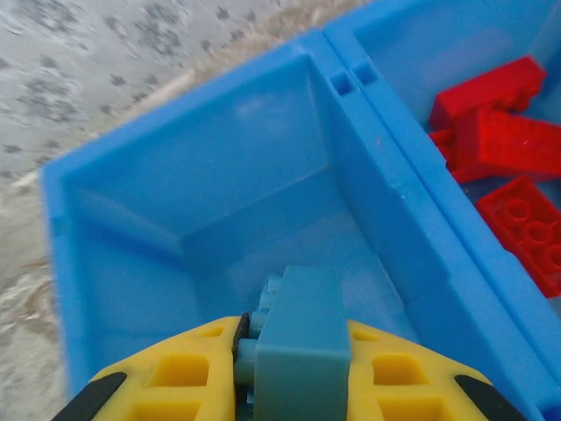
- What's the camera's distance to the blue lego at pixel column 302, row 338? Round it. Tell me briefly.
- About 7 cm from the camera.
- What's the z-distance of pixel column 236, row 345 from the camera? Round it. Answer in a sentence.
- That's 7 cm.
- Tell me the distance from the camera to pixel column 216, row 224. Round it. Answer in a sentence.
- That's 26 cm.
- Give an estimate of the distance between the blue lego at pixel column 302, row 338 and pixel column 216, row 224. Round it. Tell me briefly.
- Somewhere around 20 cm.
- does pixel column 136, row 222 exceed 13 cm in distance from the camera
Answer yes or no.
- yes
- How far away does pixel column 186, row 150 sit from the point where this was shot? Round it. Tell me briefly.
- 18 cm.
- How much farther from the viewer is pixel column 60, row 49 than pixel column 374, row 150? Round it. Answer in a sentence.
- It's 13 cm deeper.
